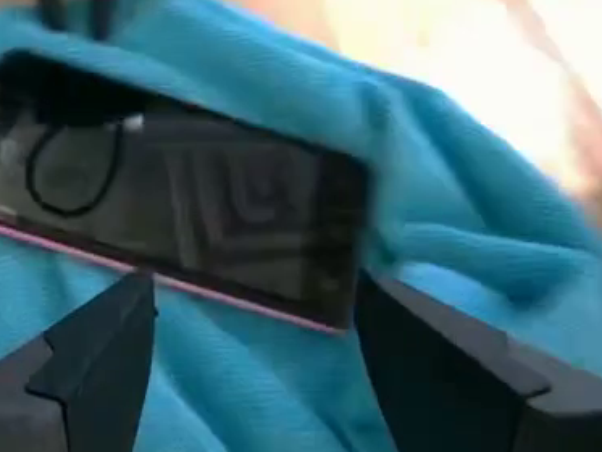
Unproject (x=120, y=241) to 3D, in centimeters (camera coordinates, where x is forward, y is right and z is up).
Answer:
(17.1, -6.1, -0.5)

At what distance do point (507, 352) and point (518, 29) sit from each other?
0.288 m

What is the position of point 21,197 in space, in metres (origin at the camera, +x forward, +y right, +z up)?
(0.167, -0.095, 0.010)

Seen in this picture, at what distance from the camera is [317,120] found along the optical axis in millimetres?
215

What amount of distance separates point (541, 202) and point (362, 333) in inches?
5.23

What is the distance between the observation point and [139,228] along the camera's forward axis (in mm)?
175

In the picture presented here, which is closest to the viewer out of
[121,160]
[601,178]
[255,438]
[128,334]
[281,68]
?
[128,334]

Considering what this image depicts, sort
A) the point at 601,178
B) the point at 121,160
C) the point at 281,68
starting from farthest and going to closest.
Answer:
the point at 601,178
the point at 281,68
the point at 121,160

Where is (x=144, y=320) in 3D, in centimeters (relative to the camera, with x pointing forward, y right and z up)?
(8.9, -2.7, -1.6)

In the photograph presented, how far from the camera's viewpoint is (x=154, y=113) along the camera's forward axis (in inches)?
7.76

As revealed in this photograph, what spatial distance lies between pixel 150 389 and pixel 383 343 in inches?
3.46

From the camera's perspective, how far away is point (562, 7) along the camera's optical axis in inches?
13.39

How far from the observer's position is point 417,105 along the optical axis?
0.228m

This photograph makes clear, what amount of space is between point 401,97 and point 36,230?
0.154m

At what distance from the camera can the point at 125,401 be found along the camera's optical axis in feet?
0.258

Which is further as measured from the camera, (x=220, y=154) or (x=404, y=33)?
(x=404, y=33)

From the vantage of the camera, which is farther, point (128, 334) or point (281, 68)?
point (281, 68)

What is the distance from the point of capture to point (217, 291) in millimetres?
175

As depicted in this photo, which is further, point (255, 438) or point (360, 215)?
point (360, 215)

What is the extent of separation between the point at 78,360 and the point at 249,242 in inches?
4.83

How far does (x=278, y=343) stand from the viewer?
0.178 meters

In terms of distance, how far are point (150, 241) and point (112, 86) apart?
0.221ft

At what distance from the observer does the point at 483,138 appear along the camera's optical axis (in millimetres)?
222
